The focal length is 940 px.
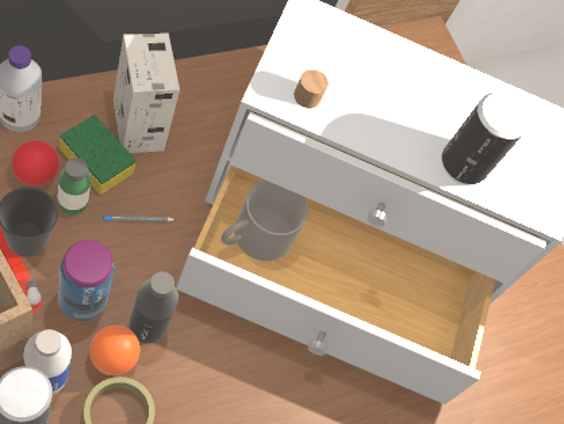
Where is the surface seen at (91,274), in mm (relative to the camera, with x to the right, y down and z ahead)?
(-240, 78, 1187)

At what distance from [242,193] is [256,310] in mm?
209

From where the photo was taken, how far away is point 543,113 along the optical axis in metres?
1.299

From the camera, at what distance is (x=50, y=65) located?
192.2 centimetres

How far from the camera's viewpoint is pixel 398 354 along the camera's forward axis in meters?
1.269

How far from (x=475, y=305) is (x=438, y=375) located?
142mm

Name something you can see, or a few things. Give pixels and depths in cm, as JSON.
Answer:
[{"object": "sponge", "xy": [98, 153], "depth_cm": 137.2}, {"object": "cup", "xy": [27, 220], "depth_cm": 133.1}, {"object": "ball", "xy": [114, 350], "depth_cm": 122.0}, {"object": "mug", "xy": [272, 216], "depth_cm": 142.0}]

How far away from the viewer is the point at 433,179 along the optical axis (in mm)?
1202

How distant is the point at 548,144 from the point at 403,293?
1.031ft

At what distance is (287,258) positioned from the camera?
1398 mm

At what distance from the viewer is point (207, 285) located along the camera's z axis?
1.289 meters

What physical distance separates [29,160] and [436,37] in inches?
30.59

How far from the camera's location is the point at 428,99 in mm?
1260

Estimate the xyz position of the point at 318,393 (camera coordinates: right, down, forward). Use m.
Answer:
(0.051, 0.254, 1.328)

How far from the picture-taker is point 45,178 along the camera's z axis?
1330mm
